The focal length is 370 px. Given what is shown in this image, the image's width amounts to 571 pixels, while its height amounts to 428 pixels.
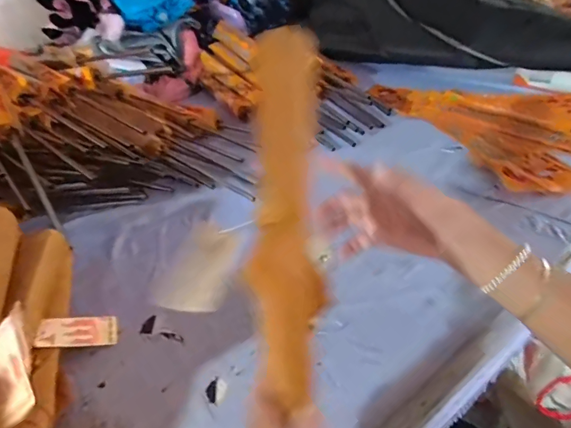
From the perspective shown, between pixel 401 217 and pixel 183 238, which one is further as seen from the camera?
pixel 183 238

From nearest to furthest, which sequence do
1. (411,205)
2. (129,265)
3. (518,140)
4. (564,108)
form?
(411,205) < (129,265) < (518,140) < (564,108)

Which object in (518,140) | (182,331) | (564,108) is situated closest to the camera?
(182,331)

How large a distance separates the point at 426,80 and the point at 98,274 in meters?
0.840

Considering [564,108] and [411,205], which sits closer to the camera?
[411,205]

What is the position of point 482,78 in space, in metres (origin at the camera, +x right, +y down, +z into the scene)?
(0.432, -0.297, 0.817)

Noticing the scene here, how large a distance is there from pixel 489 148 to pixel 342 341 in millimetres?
443

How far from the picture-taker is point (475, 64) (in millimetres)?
809

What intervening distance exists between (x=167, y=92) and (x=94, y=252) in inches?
22.26

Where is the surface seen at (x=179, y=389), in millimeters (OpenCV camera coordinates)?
(-99, 164, 349)

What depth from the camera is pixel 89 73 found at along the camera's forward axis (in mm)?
710

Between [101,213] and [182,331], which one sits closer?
[182,331]

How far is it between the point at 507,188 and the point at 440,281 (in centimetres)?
20.0

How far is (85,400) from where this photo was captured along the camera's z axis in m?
0.351

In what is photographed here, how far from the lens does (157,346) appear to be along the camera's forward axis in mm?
389

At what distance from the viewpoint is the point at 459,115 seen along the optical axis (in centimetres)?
70.3

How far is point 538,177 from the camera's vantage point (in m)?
0.520

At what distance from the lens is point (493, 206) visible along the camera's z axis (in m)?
0.497

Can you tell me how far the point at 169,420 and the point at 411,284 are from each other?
275 millimetres

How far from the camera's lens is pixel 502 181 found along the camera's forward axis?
52.0 centimetres

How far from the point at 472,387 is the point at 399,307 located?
0.145m

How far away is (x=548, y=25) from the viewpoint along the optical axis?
72.3cm

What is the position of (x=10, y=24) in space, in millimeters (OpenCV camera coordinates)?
(-716, -493, 969)
